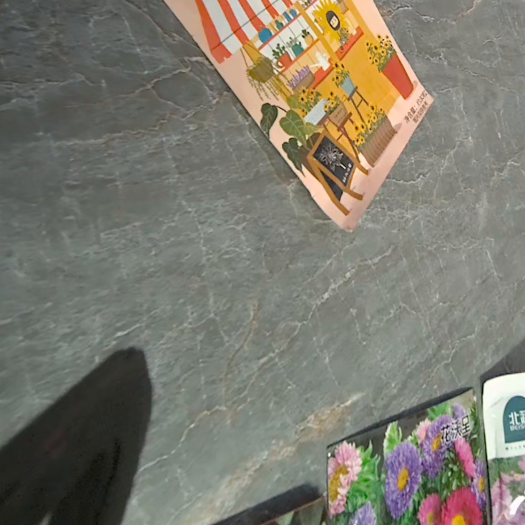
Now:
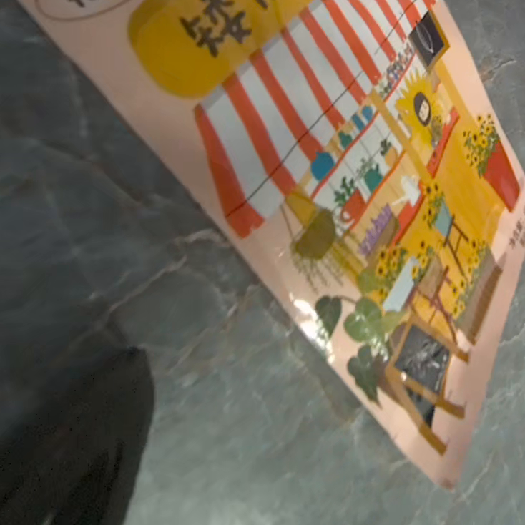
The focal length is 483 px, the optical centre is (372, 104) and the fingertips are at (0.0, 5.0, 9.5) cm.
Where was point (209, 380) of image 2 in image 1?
[203, 131]
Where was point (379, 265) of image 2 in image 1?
[301, 96]
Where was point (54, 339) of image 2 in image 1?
[129, 86]
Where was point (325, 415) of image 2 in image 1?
[270, 174]
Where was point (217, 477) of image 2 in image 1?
[208, 180]
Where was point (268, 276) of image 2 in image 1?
[234, 86]
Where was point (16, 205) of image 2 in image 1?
[112, 22]
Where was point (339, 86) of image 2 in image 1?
out of view
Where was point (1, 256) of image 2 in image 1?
[106, 43]
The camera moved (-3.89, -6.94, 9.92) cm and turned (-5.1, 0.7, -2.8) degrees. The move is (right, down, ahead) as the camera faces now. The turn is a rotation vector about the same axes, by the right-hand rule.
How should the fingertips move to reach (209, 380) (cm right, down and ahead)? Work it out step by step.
In image 1: (203, 131)
Lens distortion: small
With the camera's turn undone = (203, 131) rotated by (5.1, -0.7, 2.8) degrees = (196, 80)
Parallax in y = 80 - 380 = -300 px
Pixels from centre = 80 - 104 = -24 px
Depth = (focal length * move down - pixels from centre * move ahead) / parallax = (483 * (-6.94) - (-24) * 9.92) / (-300) = (-3352.02 - (-238.08)) / (-300) = -3113.94 / (-300) = 10.4 cm
Right of the camera ≈ -3.5 cm
Down from the camera ≈ 5.6 cm
From the fingertips = (right, down, depth) - fingertips = (-3.5, 5.6, 10.4) - (0.0, 5.0, 9.5) = (-3.5, 0.6, 0.9) cm
Between the fingers? maybe
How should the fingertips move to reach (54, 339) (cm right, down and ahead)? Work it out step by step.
In image 1: (129, 86)
Lens distortion: small
With the camera's turn undone = (129, 86) rotated by (5.1, -0.7, 2.8) degrees = (122, 30)
Parallax in y = 30 - 339 = -309 px
Pixels from centre = 30 - 104 = -74 px
Depth = (focal length * move down - pixels from centre * move ahead) / parallax = (483 * (-6.94) - (-74) * 9.92) / (-309) = (-3352.02 - (-734.08)) / (-309) = -2617.94 / (-309) = 8.5 cm
Right of the camera ≈ -5.6 cm
Down from the camera ≈ 3.9 cm
From the fingertips = (right, down, depth) - fingertips = (-5.6, 3.9, 8.5) - (0.0, 5.0, 9.5) = (-5.6, -1.1, -1.0) cm
Between the fingers? no
